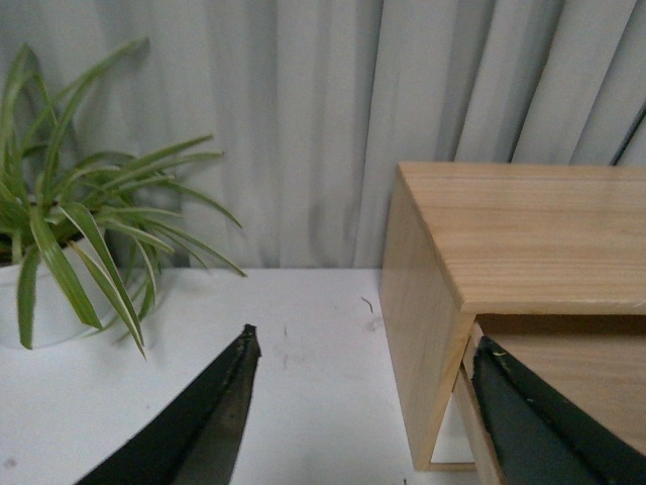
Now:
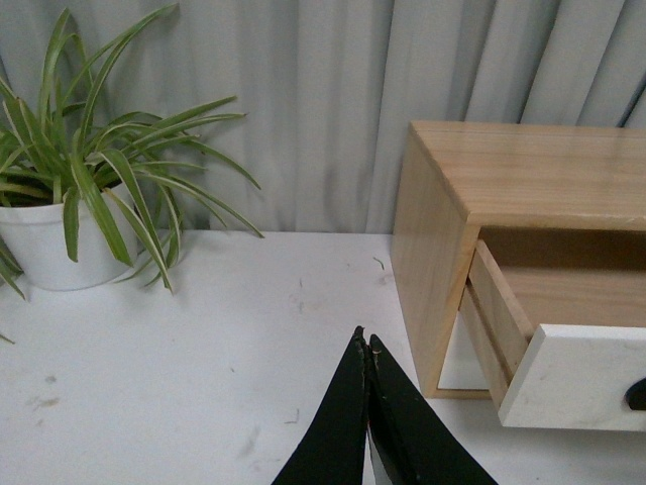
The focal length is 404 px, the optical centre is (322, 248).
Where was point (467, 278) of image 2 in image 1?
[461, 363]
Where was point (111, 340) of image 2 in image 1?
[79, 407]
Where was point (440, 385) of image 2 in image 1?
[433, 460]
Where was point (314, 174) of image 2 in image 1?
[298, 211]
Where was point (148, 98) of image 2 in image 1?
[118, 137]
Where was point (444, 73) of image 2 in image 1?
[434, 110]
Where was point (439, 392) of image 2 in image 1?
[432, 466]
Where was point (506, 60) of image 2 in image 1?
[498, 96]
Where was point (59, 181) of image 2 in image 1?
[18, 236]
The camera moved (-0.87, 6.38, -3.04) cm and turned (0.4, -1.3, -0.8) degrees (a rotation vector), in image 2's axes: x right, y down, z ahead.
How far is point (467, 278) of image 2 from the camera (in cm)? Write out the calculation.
Match in image 1: (461, 363)
Lens distortion: small
With the camera's turn undone = (461, 363) rotated by (-0.4, 1.3, 0.8) degrees = (470, 369)
Shift in y = 369 - 278 = 91 px
Pixels from centre = 369 - 248 = 121 px
Depth = (focal length · move down - pixels from centre · move ahead) / shift = (404 · 6.38 - 121 · (-3.04)) / 91 = (2577.52 - (-367.84)) / 91 = 2945.36 / 91 = 32.4 cm
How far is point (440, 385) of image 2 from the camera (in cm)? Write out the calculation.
Match in image 1: (433, 460)
Lens distortion: small
With the camera's turn undone = (433, 460) rotated by (-0.4, 1.3, 0.8) degrees = (440, 467)
Shift in y = 467 - 385 = 82 px
Pixels from centre = 467 - 248 = 219 px
Depth = (focal length · move down - pixels from centre · move ahead) / shift = (404 · 6.38 - 219 · (-3.04)) / 82 = (2577.52 - (-665.76)) / 82 = 3243.28 / 82 = 39.6 cm
